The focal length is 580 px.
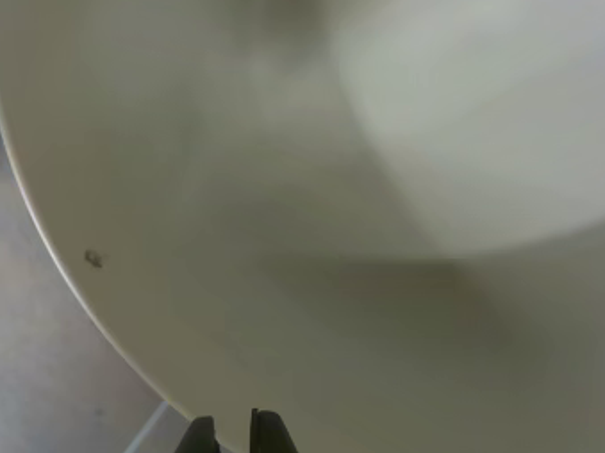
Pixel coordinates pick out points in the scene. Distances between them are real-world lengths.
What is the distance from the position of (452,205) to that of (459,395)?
5.5 centimetres

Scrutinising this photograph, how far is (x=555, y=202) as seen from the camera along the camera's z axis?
162 mm

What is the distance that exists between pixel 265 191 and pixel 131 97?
1.81 inches

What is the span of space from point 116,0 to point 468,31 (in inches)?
3.65

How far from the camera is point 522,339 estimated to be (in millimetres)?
151

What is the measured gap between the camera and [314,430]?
0.127 metres

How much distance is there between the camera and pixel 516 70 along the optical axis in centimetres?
16.1

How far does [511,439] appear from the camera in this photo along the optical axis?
0.423ft

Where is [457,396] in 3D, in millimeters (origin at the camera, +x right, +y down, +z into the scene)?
(35, 40, 140)

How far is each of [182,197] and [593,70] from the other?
0.108 meters

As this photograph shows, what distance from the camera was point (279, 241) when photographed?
0.165 m

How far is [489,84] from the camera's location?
163 mm

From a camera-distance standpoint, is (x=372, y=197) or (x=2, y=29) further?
(x=372, y=197)

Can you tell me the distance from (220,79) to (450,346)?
96 mm

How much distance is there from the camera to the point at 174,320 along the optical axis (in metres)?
0.133

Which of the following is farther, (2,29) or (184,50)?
(184,50)

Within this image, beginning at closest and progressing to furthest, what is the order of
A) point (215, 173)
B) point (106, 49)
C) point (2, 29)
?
point (2, 29) < point (106, 49) < point (215, 173)

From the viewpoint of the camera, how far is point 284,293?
0.156 metres

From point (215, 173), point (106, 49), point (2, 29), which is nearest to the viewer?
point (2, 29)

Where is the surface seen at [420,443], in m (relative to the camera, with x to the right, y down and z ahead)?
(0.025, 0.047, 0.128)

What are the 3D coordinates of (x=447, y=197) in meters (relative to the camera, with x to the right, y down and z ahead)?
(0.040, -0.008, 0.171)

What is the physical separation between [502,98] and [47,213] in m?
0.120

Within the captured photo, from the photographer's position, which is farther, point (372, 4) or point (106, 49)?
point (372, 4)
